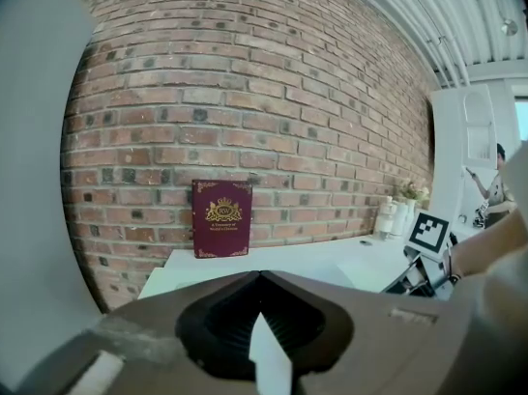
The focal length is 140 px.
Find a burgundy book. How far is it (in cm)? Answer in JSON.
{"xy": [220, 204], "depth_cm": 37.2}
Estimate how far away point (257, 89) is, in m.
0.384
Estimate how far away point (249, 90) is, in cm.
37.9
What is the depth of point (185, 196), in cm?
39.1
